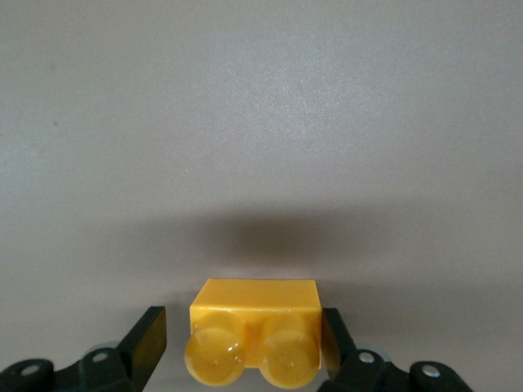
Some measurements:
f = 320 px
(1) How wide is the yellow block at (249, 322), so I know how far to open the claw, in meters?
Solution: 0.058
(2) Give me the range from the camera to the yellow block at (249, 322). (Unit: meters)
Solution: 0.146
